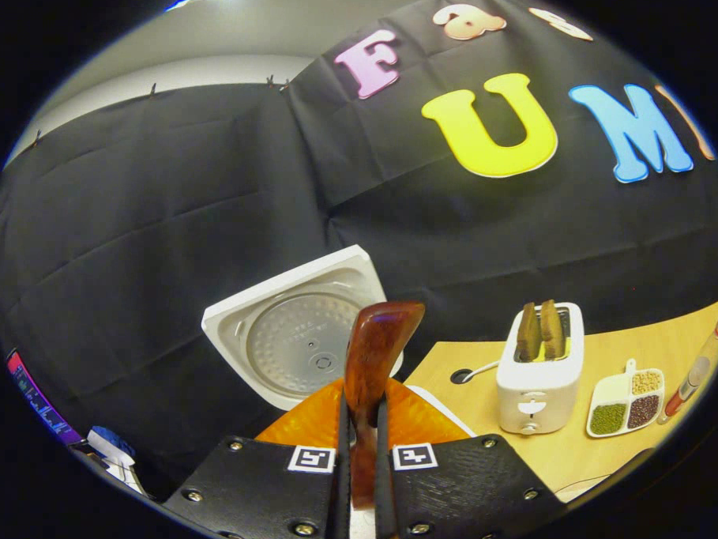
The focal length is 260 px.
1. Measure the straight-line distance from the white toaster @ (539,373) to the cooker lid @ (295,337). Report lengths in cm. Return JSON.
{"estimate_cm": 32}
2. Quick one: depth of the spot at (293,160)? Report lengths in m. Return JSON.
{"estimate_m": 0.96}
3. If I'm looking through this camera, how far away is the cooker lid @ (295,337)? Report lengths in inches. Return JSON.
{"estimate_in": 12}
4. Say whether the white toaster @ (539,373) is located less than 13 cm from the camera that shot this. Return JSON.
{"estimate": false}
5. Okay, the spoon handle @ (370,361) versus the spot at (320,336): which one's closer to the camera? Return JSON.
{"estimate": "spoon handle @ (370,361)"}
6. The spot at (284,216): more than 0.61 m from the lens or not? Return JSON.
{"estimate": true}
